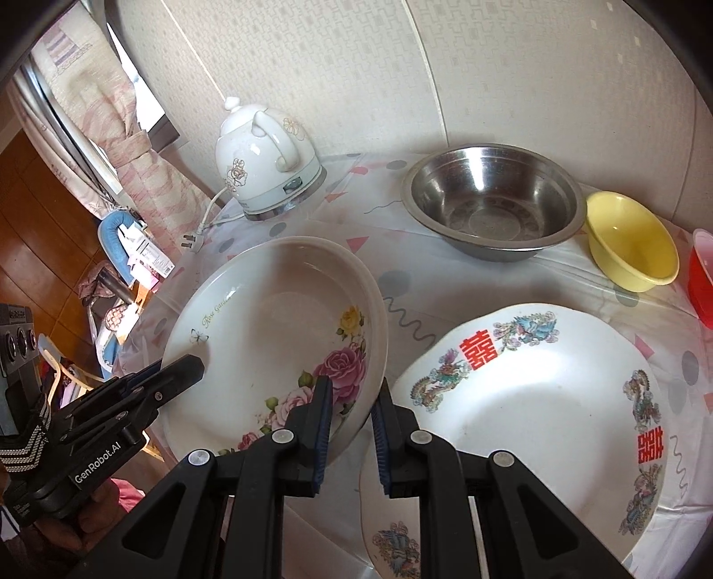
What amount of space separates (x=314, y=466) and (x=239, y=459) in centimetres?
2.4

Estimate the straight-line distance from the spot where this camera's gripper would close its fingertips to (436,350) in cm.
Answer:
5.8

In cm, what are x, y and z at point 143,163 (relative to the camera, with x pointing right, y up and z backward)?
(-44.6, 31.8, -39.7)

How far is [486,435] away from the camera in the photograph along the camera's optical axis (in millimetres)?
139

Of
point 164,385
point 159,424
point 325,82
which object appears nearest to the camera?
point 164,385

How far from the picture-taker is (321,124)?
0.39 m

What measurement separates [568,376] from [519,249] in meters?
0.09

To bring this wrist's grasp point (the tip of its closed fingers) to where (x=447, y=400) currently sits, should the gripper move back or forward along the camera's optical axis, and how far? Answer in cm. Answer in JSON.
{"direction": "forward", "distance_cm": 1.9}

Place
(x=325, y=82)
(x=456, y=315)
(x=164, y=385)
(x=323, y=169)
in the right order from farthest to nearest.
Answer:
(x=323, y=169) → (x=325, y=82) → (x=456, y=315) → (x=164, y=385)

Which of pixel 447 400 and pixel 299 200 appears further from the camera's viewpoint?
pixel 299 200

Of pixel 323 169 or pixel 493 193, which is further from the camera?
pixel 323 169

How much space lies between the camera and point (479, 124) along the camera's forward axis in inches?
10.78

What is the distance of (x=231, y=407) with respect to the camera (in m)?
0.15

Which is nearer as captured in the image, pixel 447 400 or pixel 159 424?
pixel 447 400

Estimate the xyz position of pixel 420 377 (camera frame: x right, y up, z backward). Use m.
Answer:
(0.040, -0.038, -0.152)

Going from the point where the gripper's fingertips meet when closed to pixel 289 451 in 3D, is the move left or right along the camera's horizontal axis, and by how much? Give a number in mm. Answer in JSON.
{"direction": "left", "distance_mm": 19}

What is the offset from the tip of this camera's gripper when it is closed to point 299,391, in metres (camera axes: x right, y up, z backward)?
(-0.028, -0.006, -0.009)

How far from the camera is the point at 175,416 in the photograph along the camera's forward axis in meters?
0.13

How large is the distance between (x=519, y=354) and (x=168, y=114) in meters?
0.84

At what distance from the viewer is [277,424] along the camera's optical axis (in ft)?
0.43

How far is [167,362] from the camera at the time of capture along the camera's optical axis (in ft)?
0.51

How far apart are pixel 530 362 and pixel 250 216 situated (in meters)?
0.42

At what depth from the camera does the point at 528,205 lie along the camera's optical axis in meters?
0.23

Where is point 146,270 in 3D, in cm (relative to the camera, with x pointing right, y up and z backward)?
(-77.6, 15.4, -81.7)

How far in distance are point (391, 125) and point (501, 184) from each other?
199 mm

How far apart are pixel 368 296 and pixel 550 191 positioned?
0.760 feet

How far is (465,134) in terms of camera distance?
0.30 metres
